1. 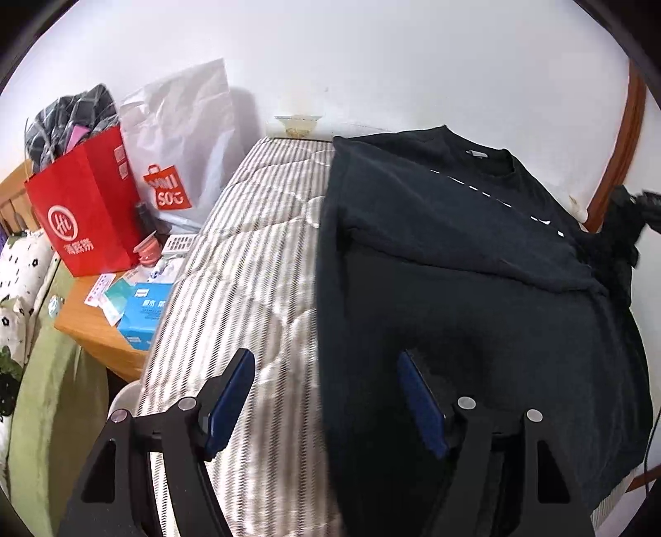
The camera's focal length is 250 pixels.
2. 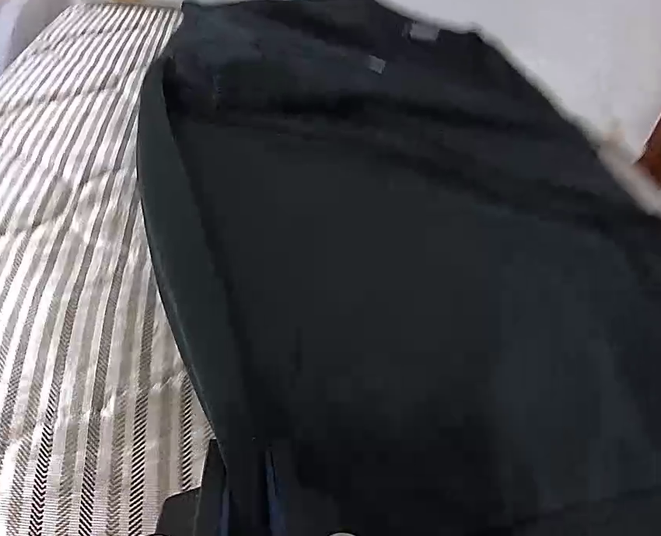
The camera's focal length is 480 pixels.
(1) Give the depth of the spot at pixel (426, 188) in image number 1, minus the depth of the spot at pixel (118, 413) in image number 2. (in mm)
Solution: 137
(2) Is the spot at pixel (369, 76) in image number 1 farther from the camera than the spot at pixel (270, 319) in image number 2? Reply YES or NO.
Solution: YES
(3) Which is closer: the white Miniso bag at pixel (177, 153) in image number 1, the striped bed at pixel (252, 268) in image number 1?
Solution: striped bed
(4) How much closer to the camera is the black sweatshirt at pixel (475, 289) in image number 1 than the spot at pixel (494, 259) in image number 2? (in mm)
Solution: 65
